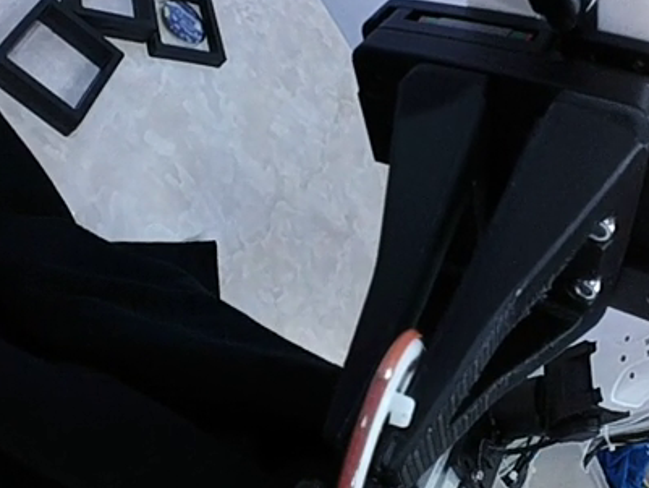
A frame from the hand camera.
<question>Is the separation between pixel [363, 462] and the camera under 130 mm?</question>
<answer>yes</answer>
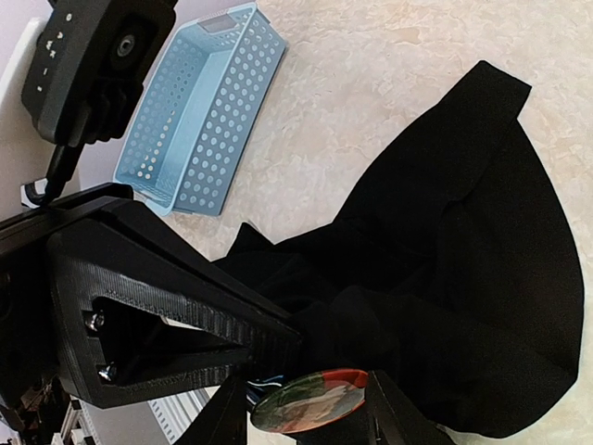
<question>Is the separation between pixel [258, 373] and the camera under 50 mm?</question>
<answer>no</answer>
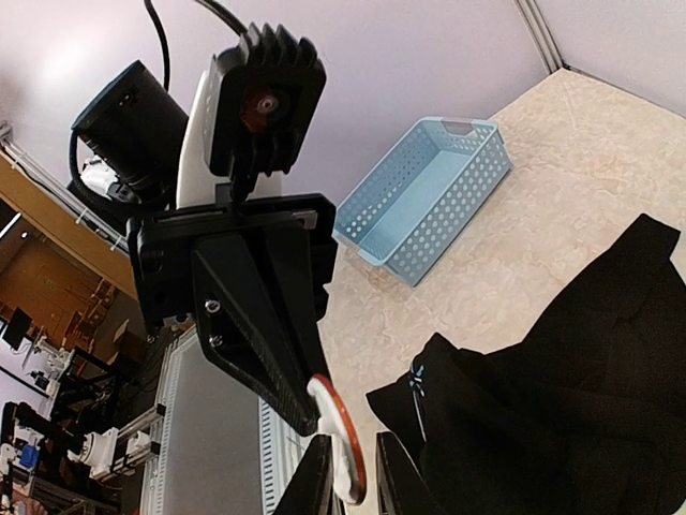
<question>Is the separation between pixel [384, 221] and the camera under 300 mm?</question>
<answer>no</answer>
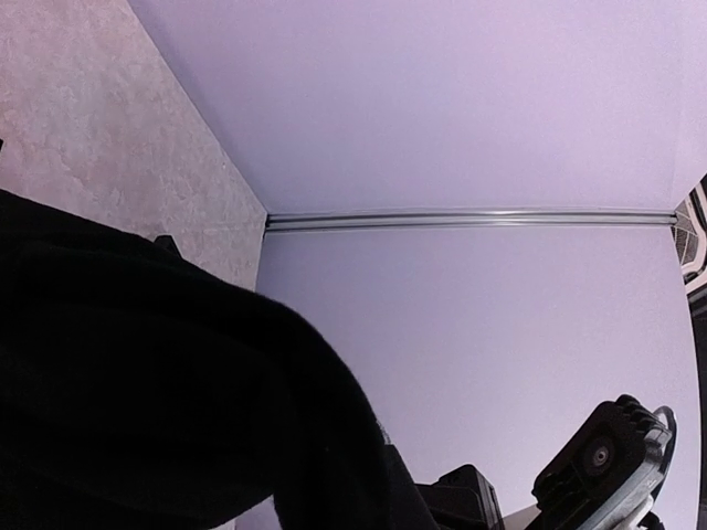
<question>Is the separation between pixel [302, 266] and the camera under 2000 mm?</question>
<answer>yes</answer>
